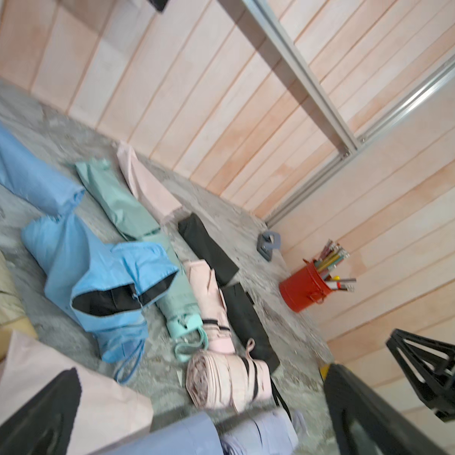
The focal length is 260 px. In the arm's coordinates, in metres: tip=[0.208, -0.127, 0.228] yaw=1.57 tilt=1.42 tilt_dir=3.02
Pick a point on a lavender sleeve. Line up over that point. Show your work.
Lavender sleeve: at (179, 436)
Where the gripper would land: below the image
Error right in the image ≈ 0.120 m
Error up in the image ≈ 0.044 m
Image right, in the arm's axes = (cos(yaw), sin(yaw)) = (cos(1.57), sin(1.57)) = (0.001, 1.000)
Image up, in the arm's axes = (-sin(yaw), cos(yaw)) = (-1.000, 0.001)
Move = error right × image right + error up × image up = 0.120 × (0.001, 1.000) + 0.044 × (-1.000, 0.001) = (-0.044, 0.120) m
Goal = tip + move = (0.208, -0.127) + (-0.044, 0.120) = (0.164, -0.007) m
Distance to move = √((-0.044)² + 0.120²) = 0.128 m
Already lined up (within 0.02 m)? 0.128 ≥ 0.02, so no
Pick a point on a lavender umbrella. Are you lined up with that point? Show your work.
Lavender umbrella: at (259, 433)
Where the gripper would land: below the image
Error right in the image ≈ 0.235 m
Error up in the image ≈ 0.066 m
Image right, in the arm's axes = (cos(yaw), sin(yaw)) = (cos(1.57), sin(1.57)) = (0.001, 1.000)
Image up, in the arm's axes = (-sin(yaw), cos(yaw)) = (-1.000, 0.001)
Move = error right × image right + error up × image up = 0.235 × (0.001, 1.000) + 0.066 × (-1.000, 0.001) = (-0.066, 0.235) m
Goal = tip + move = (0.208, -0.127) + (-0.066, 0.235) = (0.142, 0.108) m
Distance to move = √((-0.066)² + 0.235²) = 0.244 m
Lined up (within 0.02 m)? 0.244 ≥ 0.02, so no
